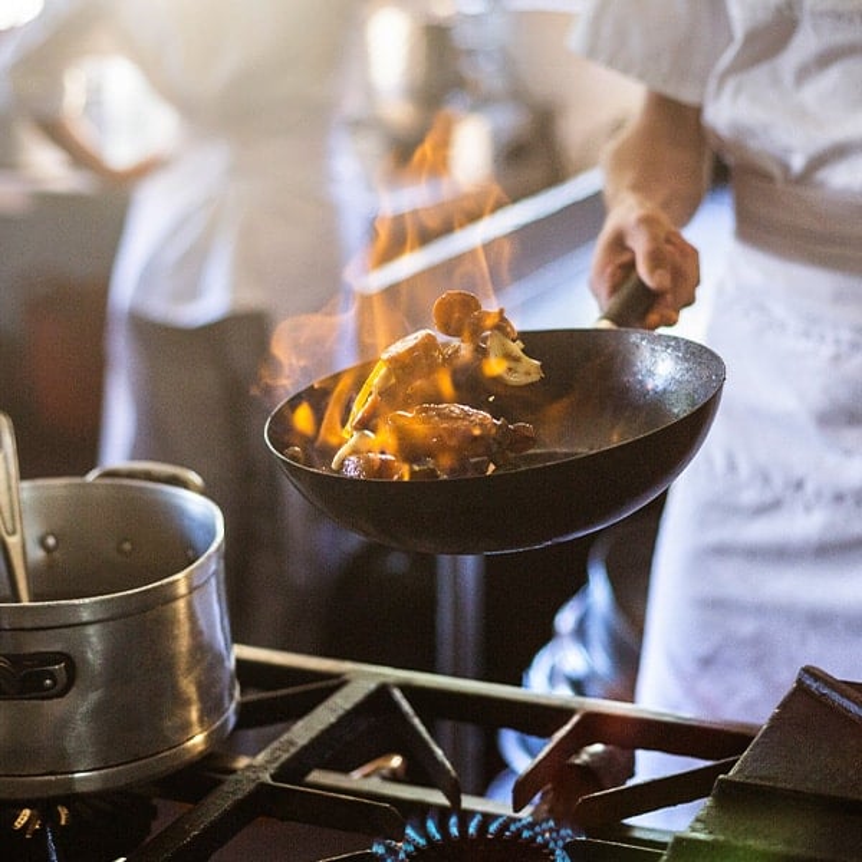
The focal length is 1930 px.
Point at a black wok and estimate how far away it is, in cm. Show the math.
Location: (555, 484)
Endpoints: (313, 502), (719, 398)
Apparent size = sqrt((719 - 313)**2 + (502 - 398)**2) = 419 px
Real size ~ 24.9 cm
Depth = focal length * real size / apparent size = 1930 * 24.9 / 419 = 114.7 cm
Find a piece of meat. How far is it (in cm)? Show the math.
Location: (456, 437)
Endpoints: (388, 433), (535, 441)
Apparent size = sqrt((535 - 388)**2 + (441 - 433)**2) = 147 px
Real size ~ 8.9 cm
Depth = focal length * real size / apparent size = 1930 * 8.9 / 147 = 116.9 cm
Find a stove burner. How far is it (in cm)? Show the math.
Location: (477, 841)
Endpoints: (375, 844), (573, 836)
Apparent size = sqrt((573 - 375)**2 + (844 - 836)**2) = 198 px
Real size ~ 11.6 cm
Depth = focal length * real size / apparent size = 1930 * 11.6 / 198 = 113.1 cm
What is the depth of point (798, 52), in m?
1.53
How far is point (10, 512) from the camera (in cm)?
120.3
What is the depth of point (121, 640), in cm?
112.9
